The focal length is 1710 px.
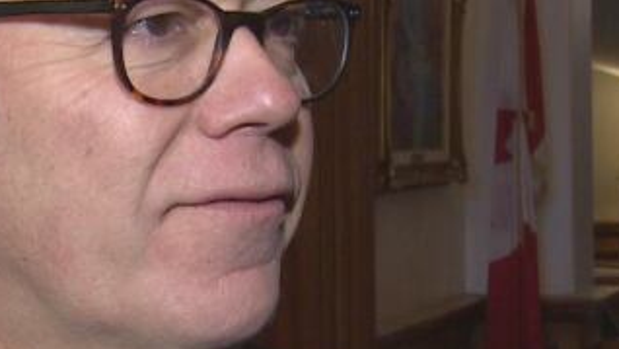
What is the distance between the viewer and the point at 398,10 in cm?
577

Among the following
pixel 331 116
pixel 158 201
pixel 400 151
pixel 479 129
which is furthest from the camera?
pixel 479 129

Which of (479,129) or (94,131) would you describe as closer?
(94,131)

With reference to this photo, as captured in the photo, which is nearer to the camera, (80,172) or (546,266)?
(80,172)

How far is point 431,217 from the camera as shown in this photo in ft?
21.0

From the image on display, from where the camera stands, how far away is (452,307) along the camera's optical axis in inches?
249

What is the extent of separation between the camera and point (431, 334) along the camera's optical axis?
19.7 ft

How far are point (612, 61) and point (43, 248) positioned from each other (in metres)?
12.0

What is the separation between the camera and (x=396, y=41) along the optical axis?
19.1 ft

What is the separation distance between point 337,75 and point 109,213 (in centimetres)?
27

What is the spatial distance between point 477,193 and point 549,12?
905 millimetres

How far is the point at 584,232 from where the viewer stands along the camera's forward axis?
24.7ft

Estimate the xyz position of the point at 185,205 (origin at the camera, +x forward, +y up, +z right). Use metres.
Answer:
(1.30, -0.02, -0.09)

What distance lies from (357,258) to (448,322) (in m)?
1.81

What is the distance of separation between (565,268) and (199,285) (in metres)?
6.06

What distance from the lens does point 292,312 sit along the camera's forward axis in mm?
4273

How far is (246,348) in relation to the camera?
1631 millimetres

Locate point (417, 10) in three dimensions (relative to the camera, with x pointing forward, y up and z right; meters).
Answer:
(6.01, 0.57, 0.37)

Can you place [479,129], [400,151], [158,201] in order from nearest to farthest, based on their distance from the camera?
[158,201]
[400,151]
[479,129]

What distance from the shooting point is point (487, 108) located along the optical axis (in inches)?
262

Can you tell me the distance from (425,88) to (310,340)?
2.04 meters

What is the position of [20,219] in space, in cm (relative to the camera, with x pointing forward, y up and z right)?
(134, -4, -23)

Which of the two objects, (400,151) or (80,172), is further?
(400,151)
